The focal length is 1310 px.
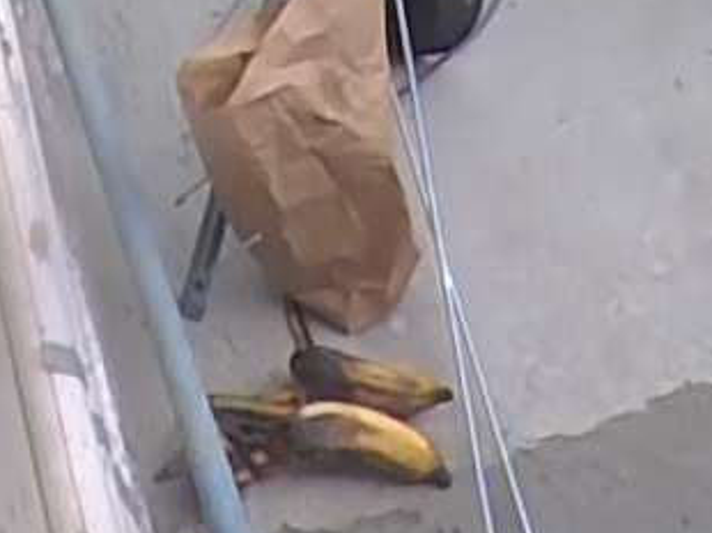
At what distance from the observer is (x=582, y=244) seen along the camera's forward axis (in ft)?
2.995

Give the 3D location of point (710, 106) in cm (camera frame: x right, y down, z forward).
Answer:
(26.9, -12.0, 101.4)

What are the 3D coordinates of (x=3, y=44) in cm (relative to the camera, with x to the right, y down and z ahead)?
(-17.5, -10.9, 66.8)

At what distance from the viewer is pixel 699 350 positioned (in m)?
0.855

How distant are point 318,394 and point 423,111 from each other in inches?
10.76

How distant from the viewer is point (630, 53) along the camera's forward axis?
3.433 ft

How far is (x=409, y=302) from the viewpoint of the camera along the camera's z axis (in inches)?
34.79

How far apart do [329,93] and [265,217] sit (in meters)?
0.082

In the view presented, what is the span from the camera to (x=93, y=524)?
48.3 centimetres

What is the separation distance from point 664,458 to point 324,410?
0.215 m

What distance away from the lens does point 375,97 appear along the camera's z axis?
757 mm

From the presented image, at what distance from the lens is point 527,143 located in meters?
0.973

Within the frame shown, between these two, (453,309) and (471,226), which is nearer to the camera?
(453,309)

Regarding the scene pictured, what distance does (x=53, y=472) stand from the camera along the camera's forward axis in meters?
0.495

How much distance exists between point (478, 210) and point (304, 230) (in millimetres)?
185

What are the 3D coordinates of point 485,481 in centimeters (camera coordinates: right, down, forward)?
(7.9, 13.0, 78.9)

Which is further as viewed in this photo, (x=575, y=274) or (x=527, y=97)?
(x=527, y=97)

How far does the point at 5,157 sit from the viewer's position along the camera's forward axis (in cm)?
59.3

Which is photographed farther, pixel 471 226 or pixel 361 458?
pixel 471 226

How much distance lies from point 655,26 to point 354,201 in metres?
0.396

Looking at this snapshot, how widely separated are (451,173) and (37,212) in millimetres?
420

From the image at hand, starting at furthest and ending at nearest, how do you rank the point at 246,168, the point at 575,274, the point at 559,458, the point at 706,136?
the point at 706,136
the point at 575,274
the point at 559,458
the point at 246,168

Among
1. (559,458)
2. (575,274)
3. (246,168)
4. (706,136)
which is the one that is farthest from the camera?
(706,136)
